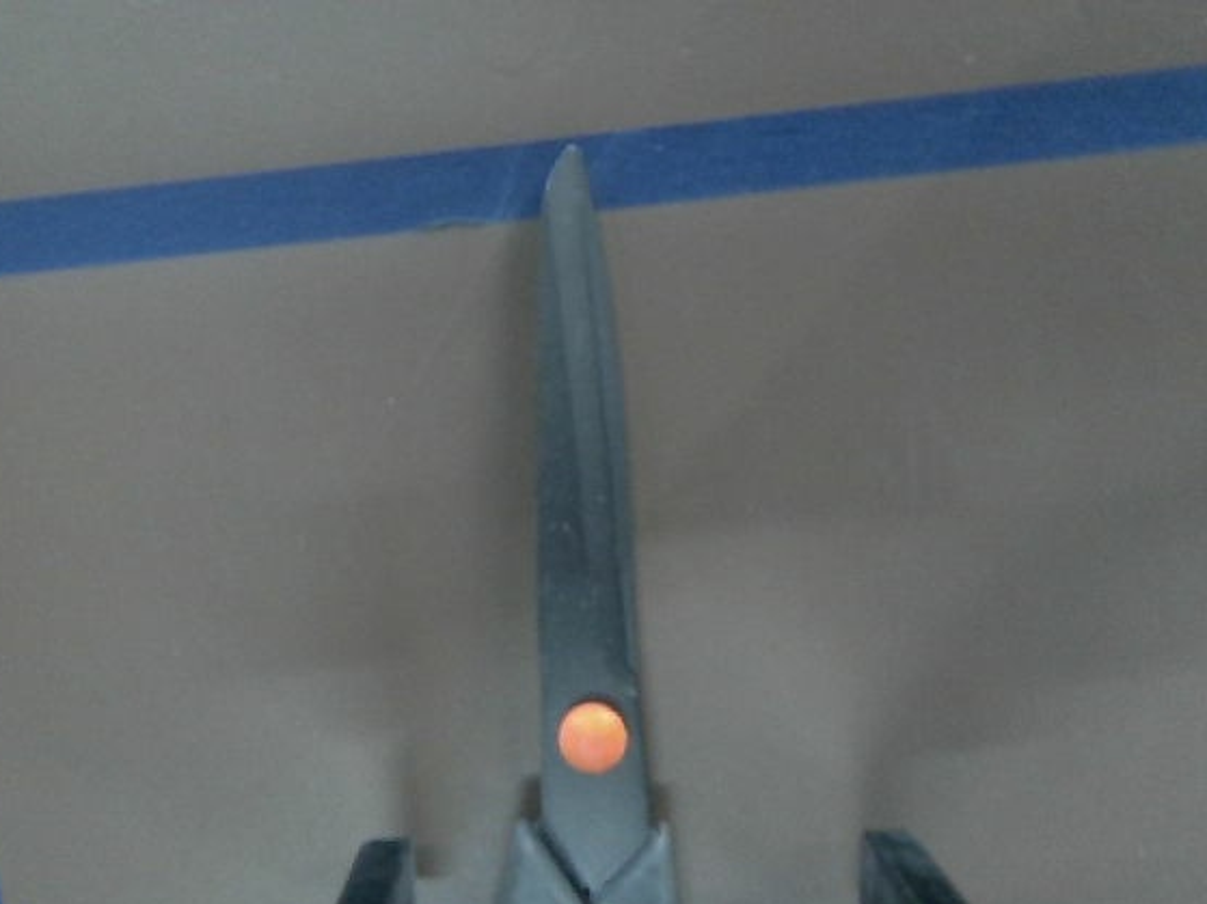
- the blade overall length: 0.102 meters
- the blade grasp width: 0.013 meters
- depth at the blade: 0.145 meters
